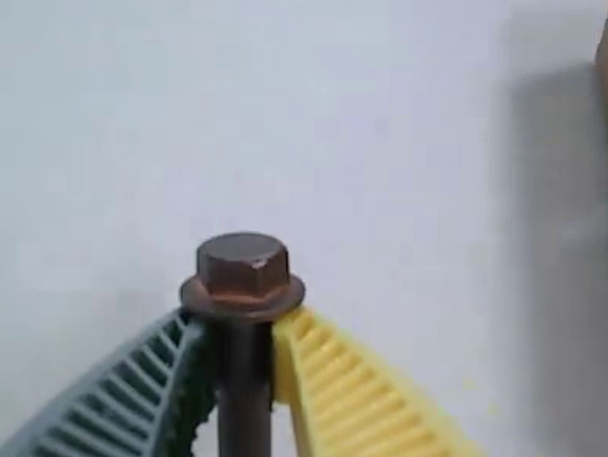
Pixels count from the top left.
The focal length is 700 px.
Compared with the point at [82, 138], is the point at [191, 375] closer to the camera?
yep
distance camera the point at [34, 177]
about 9.4 inches
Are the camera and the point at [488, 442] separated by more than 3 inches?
yep
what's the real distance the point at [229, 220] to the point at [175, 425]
about 5.3 inches
